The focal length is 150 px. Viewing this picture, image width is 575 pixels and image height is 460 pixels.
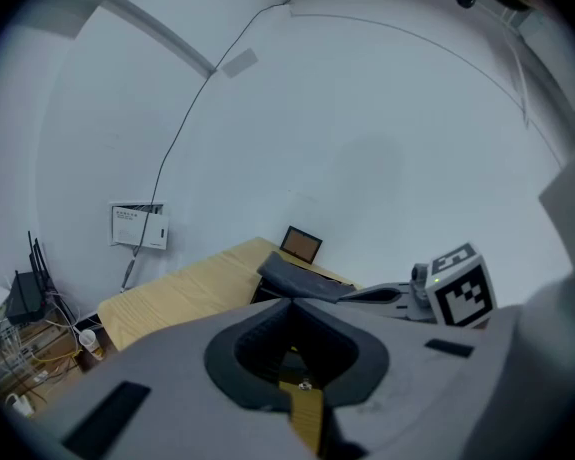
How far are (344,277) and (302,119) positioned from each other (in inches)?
27.30

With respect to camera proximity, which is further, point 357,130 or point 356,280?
point 356,280

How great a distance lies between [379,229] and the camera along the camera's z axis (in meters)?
0.54

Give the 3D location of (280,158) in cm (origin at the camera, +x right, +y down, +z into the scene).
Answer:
(-3.0, -30.1, 59.5)

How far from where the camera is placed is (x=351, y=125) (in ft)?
1.62

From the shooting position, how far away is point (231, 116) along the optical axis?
61.9 centimetres

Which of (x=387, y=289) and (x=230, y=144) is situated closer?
(x=387, y=289)

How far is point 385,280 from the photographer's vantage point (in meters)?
0.55

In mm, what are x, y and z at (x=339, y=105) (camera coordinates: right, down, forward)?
(215, -511, 490)

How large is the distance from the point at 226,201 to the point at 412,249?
0.85 meters

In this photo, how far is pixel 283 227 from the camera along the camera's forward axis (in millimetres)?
642

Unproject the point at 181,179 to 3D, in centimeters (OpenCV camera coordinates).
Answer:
(-61.2, -28.5, 73.7)

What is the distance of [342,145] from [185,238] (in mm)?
968

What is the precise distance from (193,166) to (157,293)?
2.427 feet

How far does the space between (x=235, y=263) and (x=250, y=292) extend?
12.0 centimetres

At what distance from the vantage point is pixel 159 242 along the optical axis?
63.4cm

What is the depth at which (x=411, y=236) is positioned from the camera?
50.0 cm

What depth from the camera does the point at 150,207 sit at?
24.51 inches

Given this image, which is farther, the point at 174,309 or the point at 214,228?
the point at 214,228

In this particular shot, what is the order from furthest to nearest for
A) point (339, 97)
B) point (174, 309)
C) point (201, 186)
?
1. point (201, 186)
2. point (339, 97)
3. point (174, 309)

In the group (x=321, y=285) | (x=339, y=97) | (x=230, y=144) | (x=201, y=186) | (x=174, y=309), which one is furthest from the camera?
(x=201, y=186)

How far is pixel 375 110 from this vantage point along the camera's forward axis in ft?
1.49

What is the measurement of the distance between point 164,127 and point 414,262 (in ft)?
4.17
